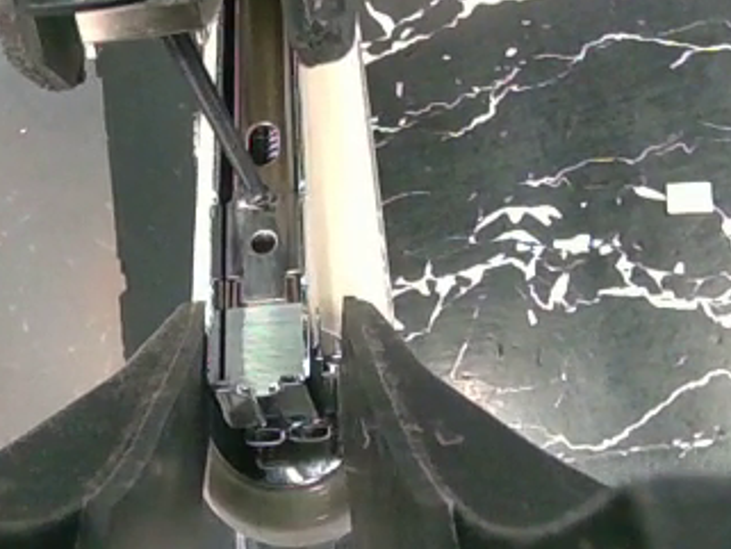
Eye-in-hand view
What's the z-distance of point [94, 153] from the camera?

Around 0.477 meters.

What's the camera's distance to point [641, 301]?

I'd say 0.377 meters.

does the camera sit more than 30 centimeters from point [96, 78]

yes

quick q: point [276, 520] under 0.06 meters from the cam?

no

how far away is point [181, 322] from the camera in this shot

0.130 meters or so.

